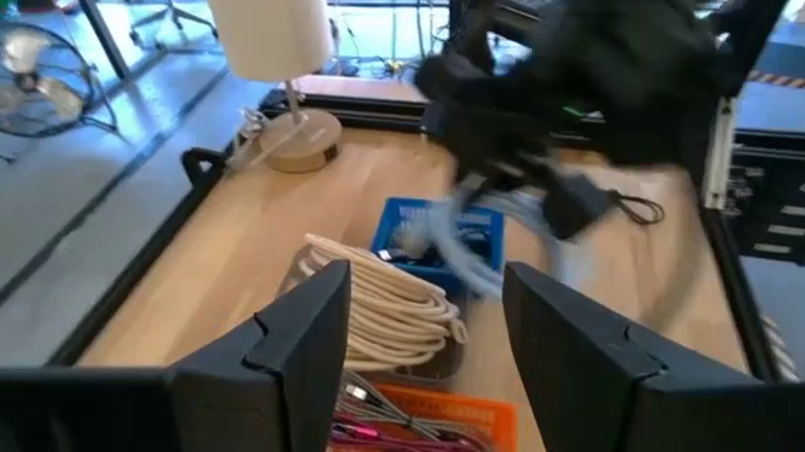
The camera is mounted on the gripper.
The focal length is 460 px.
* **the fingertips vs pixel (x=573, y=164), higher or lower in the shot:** lower
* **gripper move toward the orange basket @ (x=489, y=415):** right 3.3 inches; down 10.4 inches; forward 8.8 inches
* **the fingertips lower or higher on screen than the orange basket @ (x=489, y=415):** higher
